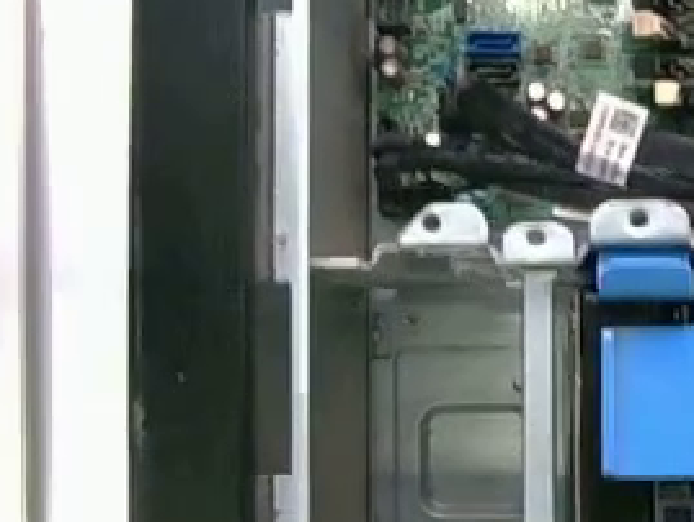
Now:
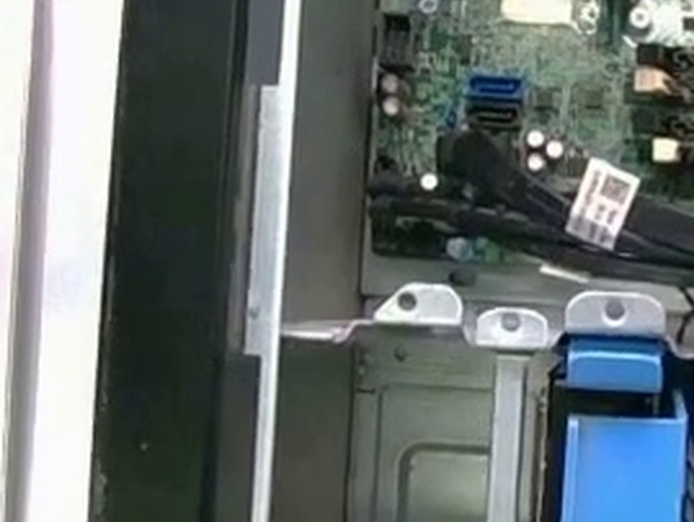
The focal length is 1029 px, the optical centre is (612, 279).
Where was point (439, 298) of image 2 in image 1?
[464, 218]
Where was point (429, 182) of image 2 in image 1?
[433, 139]
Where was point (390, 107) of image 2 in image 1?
[389, 68]
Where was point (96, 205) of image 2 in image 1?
[99, 188]
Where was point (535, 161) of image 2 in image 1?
[538, 112]
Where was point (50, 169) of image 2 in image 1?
[50, 155]
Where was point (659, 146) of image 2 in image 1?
[660, 89]
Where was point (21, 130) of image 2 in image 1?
[19, 118]
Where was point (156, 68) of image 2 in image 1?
[169, 0]
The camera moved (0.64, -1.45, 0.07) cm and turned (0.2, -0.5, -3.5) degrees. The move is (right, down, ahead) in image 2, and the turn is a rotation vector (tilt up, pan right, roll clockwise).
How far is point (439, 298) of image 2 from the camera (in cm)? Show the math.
Match in image 1: (464, 218)
Lens distortion: small
Without the rotation = (464, 218) rotated by (-0.2, 0.5, 3.5) degrees = (477, 213)
Shift in y = 213 - 298 = -85 px
Pixels from centre = 213 - 279 = -66 px
Depth = (focal length * move down - pixels from centre * move ahead) / shift = (1029 * (-1.45) - (-66) * 0.07) / (-85) = (-1492.05 - (-4.62)) / (-85) = -1487.43 / (-85) = 17.5 cm
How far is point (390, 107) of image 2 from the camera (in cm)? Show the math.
Match in image 1: (389, 68)
Lens distortion: small
Without the rotation = (389, 68) rotated by (-0.2, 0.5, 3.5) degrees = (412, 59)
Shift in y = 59 - 107 = -48 px
Pixels from centre = 59 - 279 = -220 px
Depth = (focal length * move down - pixels from centre * move ahead) / shift = (1029 * (-1.45) - (-220) * 0.07) / (-48) = (-1492.05 - (-15.4)) / (-48) = -1476.65 / (-48) = 30.8 cm
